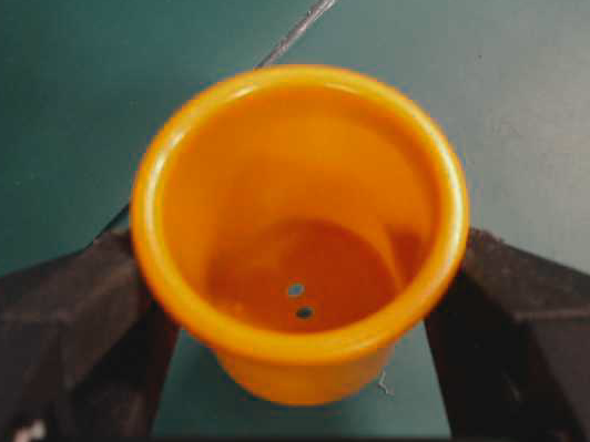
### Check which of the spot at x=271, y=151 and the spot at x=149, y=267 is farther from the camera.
It would be the spot at x=271, y=151.

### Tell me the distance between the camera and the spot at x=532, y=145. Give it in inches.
Approximately 7.7 inches.

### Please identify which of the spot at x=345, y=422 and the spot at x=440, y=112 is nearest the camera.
The spot at x=345, y=422 is nearer the lens.

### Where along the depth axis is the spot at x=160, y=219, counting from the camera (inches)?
4.5 inches from the camera.

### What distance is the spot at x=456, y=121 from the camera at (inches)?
7.9 inches.

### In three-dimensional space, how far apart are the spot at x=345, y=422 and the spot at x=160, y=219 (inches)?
approx 3.0 inches

